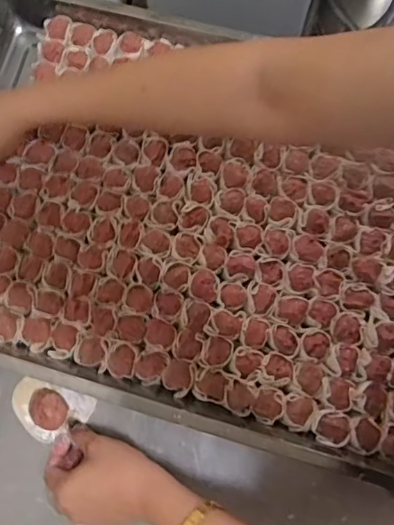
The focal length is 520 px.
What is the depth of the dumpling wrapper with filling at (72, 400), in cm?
51.0
